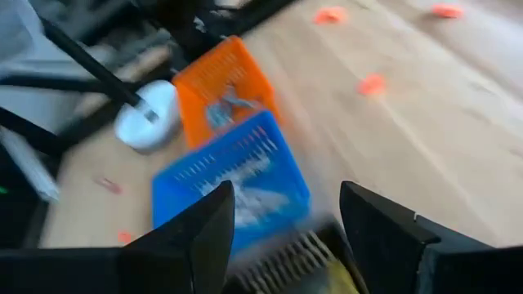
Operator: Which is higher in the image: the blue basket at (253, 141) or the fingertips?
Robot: In the image, the blue basket at (253, 141) appears higher than the fingertips.
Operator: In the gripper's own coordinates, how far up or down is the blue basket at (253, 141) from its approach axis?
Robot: It's 4.1 cm down.
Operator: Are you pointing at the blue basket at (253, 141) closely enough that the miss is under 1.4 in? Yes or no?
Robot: no
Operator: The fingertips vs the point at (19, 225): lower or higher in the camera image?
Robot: The fingertips are higher in the camera image.
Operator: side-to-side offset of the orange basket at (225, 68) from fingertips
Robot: It's 7.1 cm left.
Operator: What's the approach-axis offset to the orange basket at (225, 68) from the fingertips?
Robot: Estimated 31.0 cm.
